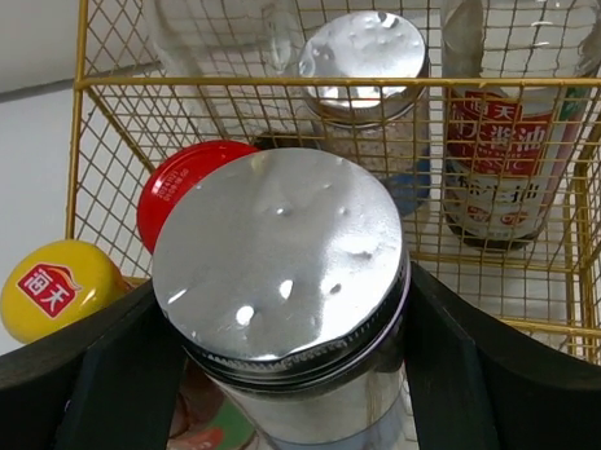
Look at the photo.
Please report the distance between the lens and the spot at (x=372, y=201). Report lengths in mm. 114mm.
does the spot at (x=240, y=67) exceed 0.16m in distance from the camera Yes.
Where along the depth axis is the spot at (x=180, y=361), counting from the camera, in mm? 135mm.
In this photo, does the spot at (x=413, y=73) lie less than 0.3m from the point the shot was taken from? Yes.
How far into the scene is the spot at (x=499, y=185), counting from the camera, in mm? 248mm.
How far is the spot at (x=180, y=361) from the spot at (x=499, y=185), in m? 0.180m.
